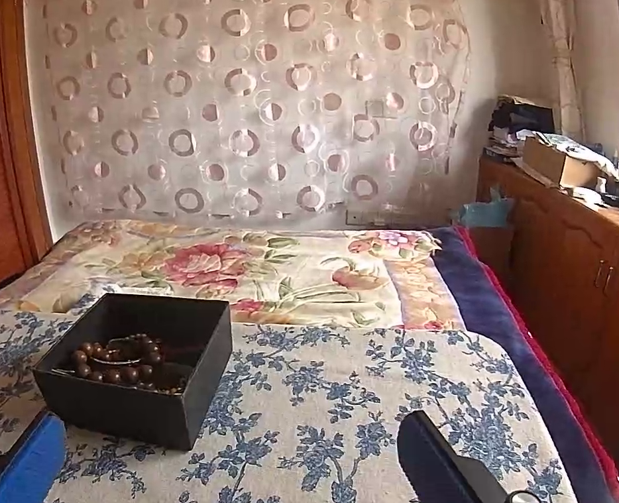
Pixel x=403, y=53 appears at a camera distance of 189.4 cm.
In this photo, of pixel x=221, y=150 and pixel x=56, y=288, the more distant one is pixel x=221, y=150.
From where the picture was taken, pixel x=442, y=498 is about 7.8 cm away.
